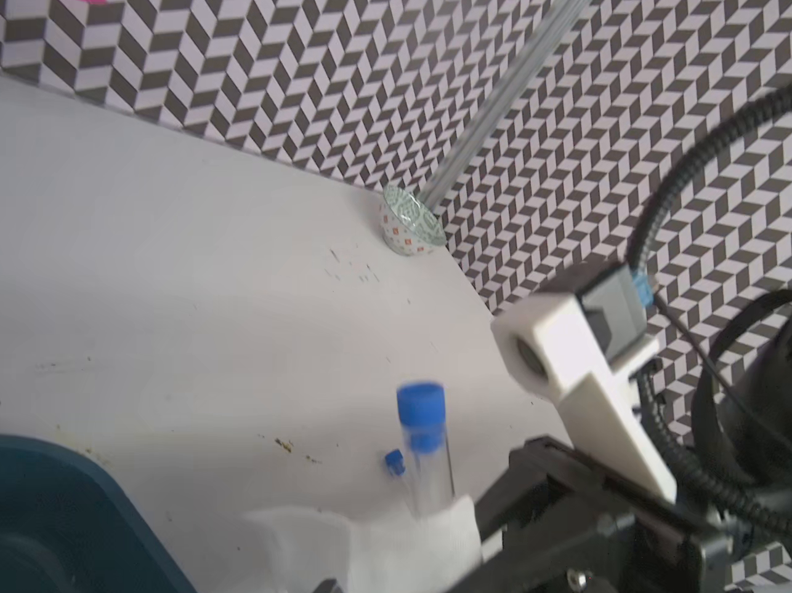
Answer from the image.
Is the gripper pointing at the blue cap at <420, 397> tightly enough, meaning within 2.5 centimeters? yes
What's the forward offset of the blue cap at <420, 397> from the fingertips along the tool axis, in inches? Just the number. 2
